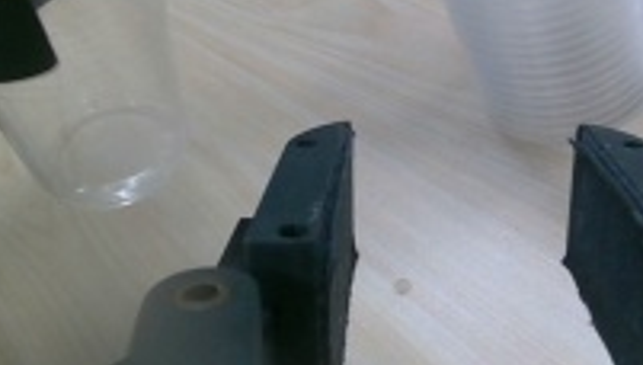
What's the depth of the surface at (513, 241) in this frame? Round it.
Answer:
23 centimetres
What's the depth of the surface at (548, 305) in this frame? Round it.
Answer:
21 centimetres
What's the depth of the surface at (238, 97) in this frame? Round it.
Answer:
35 centimetres
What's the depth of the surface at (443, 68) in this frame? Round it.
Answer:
30 centimetres
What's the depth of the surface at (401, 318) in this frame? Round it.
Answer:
23 centimetres
